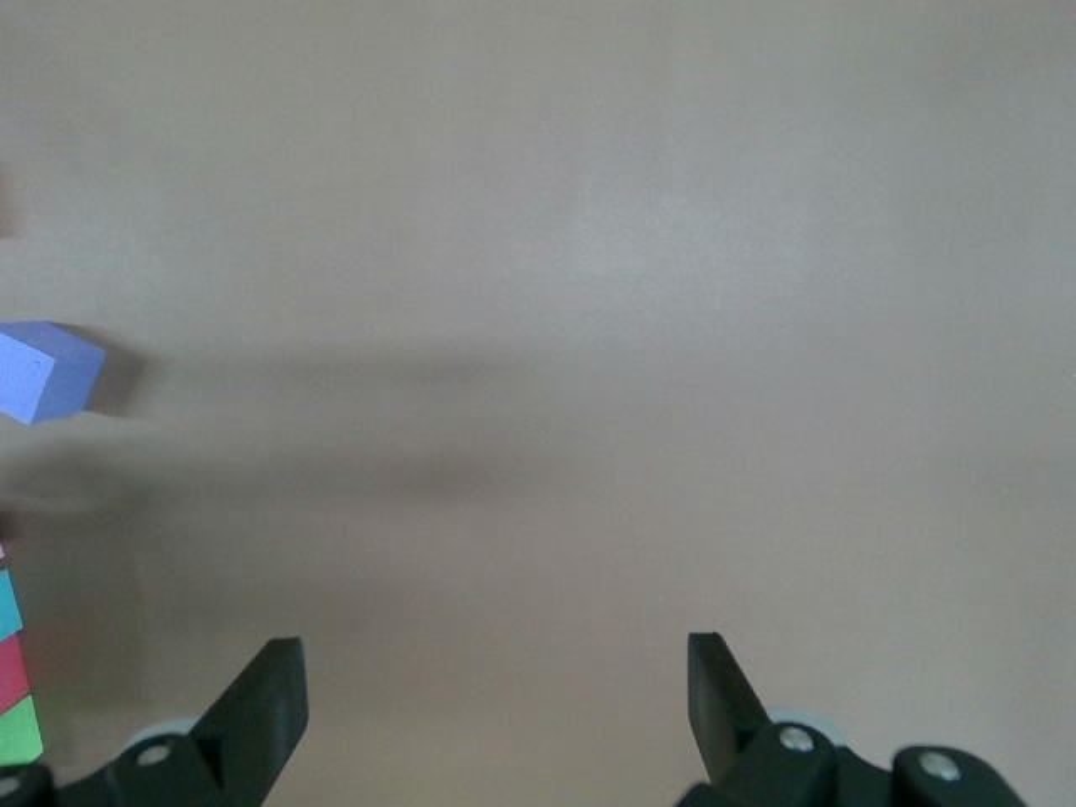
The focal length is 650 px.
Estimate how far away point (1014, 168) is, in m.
0.537
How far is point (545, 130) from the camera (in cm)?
53.2
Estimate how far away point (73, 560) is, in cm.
58.8
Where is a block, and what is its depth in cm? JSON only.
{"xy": [51, 369], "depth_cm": 49.5}
